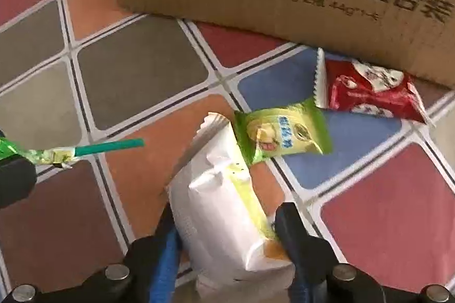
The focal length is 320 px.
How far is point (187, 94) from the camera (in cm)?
16.4
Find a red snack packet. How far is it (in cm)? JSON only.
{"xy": [345, 84], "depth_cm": 14.1}
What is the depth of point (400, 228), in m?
0.124
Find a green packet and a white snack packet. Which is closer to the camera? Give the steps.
Green packet: at (292, 129), depth ≈ 13.5 cm
White snack packet: at (231, 244), depth ≈ 9.2 cm
Compare the depths: 9.2 < 13.5
Closer: white snack packet
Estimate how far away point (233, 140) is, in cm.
11.0
